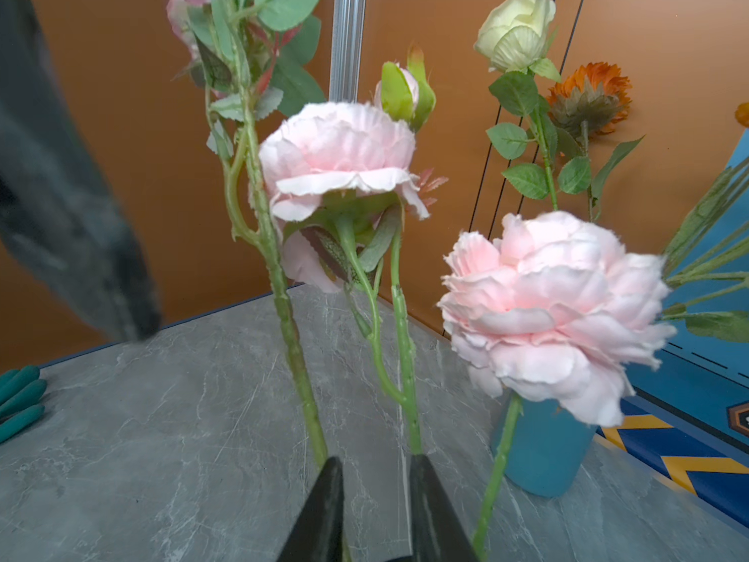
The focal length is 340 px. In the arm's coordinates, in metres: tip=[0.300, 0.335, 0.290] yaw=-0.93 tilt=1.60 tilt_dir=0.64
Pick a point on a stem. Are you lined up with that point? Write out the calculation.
Stem: pixel (514, 412)
Where the gripper would land, going straight down: below the image
Gap right in the image ~ 0.055 m
Gap up in the image ~ 0.032 m
Image right, in the arm's axes = (cos(yaw), sin(yaw)) = (cos(-0.93), sin(-0.93)) = (0.598, -0.802)
Image up, in the arm's axes = (-sin(yaw), cos(yaw)) = (0.802, 0.598)
Move = gap right * image right + gap up * image up = 0.055 * (0.598, -0.802) + 0.032 * (0.802, 0.598) = (0.059, -0.025) m
New position = tip + move = (0.300, 0.335) + (0.059, -0.025) = (0.359, 0.310) m
Distance to move = sqrt(0.059**2 + (-0.025)**2) = 0.064 m
Lined up (within 0.02 m)? 0.064 >= 0.02, so no
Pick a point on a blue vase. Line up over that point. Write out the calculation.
Blue vase: pixel (550, 444)
Where the gripper would land, going straight down: below the image
Gap right in the image ~ 0.221 m
Gap up in the image ~ 0.196 m
Image right, in the arm's axes = (cos(yaw), sin(yaw)) = (cos(-0.93), sin(-0.93)) = (0.598, -0.802)
Image up, in the arm's axes = (-sin(yaw), cos(yaw)) = (0.802, 0.598)
Move = gap right * image right + gap up * image up = 0.221 * (0.598, -0.802) + 0.196 * (0.802, 0.598) = (0.289, -0.060) m
New position = tip + move = (0.300, 0.335) + (0.289, -0.060) = (0.589, 0.275) m
Distance to move = sqrt(0.289**2 + (-0.060)**2) = 0.295 m
Lined up before the move (within 0.02 m)? 0.295 >= 0.02, so no
